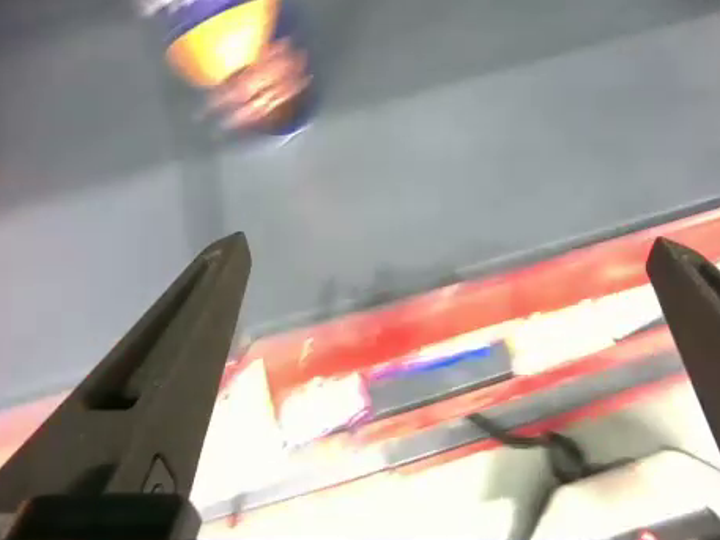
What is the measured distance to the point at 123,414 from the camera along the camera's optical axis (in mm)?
79

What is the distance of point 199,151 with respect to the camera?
1.133 ft

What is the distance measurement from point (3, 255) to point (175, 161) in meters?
0.12

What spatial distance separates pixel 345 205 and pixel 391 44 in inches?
5.08

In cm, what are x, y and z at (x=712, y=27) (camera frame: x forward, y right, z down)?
(32.5, 23.8, -16.4)

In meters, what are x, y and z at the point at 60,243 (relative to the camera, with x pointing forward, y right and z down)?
(0.334, -0.180, -0.016)

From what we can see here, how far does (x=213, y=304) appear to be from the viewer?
105 millimetres

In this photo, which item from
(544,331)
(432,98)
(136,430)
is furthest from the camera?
(432,98)

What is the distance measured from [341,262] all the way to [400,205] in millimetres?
50

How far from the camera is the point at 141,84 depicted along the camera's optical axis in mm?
376

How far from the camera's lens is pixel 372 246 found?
0.30 m

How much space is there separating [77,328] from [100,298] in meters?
0.02

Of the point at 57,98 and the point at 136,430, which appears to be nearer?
the point at 136,430

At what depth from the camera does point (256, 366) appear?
28.5cm

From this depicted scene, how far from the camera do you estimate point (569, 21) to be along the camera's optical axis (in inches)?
13.55

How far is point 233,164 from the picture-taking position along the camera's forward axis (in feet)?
1.11

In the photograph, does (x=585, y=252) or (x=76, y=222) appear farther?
(x=76, y=222)
